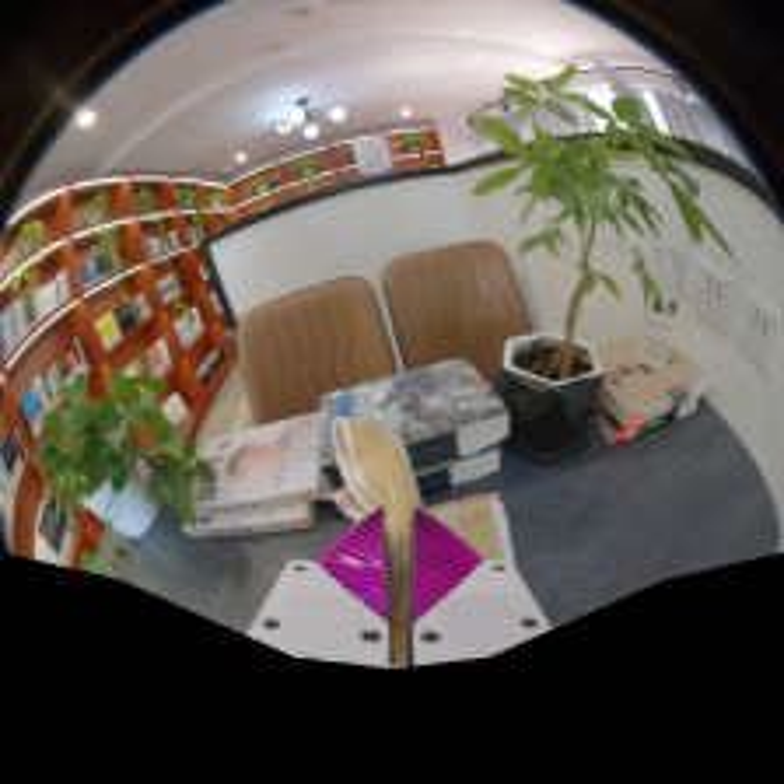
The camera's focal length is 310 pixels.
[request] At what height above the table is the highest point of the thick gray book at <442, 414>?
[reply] 0.086 m
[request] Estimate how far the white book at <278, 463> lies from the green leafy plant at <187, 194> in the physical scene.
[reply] 3.535 m
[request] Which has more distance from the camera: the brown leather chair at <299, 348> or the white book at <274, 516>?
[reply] the brown leather chair
